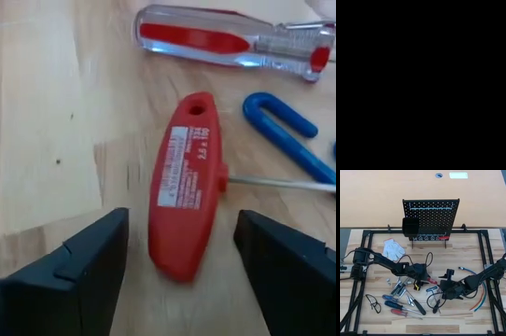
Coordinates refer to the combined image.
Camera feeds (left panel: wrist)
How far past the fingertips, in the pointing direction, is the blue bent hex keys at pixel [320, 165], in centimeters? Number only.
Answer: 0.9
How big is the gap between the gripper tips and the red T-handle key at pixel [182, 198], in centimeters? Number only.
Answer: 1.6
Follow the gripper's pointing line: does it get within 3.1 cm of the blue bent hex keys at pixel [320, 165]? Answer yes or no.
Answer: no
